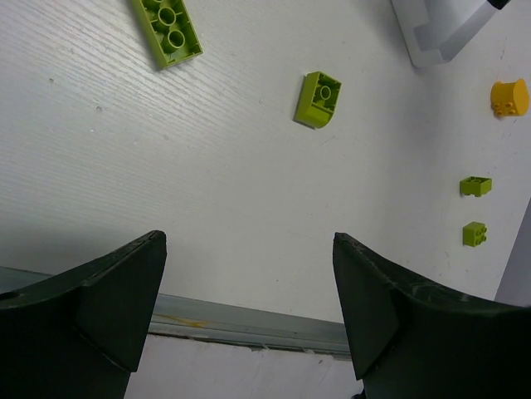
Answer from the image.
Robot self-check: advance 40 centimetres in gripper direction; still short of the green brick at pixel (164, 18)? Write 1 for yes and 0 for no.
0
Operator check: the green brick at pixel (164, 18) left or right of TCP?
left
